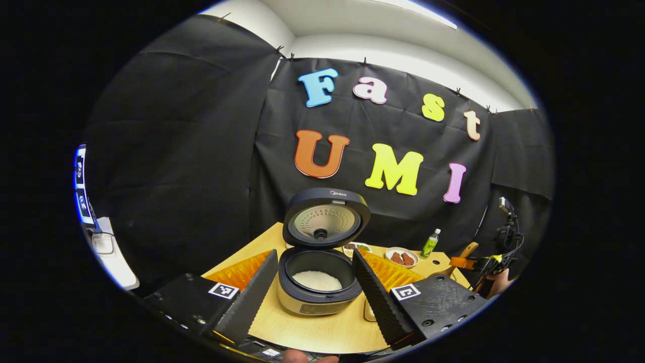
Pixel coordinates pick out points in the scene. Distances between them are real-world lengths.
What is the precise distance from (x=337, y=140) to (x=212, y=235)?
98.2 cm

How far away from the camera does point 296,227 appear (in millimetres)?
413

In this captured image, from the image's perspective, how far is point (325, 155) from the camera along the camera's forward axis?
2.950 ft

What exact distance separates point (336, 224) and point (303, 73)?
1.04m

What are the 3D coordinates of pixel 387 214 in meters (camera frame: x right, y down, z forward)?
(0.392, 0.208, 0.888)

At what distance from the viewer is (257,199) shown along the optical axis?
3.126 feet

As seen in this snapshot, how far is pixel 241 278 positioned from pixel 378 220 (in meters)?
0.92

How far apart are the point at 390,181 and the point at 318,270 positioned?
67.5 cm

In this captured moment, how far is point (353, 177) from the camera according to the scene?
904mm

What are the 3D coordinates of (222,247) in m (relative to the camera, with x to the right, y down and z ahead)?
(-0.645, 0.473, 0.825)

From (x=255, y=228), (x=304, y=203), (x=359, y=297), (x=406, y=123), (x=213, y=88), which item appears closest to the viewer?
(x=304, y=203)

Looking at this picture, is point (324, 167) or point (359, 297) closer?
point (359, 297)

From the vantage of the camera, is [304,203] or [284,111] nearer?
[304,203]

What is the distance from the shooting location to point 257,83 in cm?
74.2

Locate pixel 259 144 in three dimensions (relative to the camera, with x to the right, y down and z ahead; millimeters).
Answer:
(-378, -266, 893)

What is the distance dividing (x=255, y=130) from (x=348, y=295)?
0.99 meters

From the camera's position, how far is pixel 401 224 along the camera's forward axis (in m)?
0.87

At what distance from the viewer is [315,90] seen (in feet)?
2.76

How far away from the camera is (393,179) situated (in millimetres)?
876

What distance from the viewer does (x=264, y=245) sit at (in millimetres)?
606

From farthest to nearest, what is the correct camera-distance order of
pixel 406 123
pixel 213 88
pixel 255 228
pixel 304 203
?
pixel 255 228, pixel 406 123, pixel 213 88, pixel 304 203

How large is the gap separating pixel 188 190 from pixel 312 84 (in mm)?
999
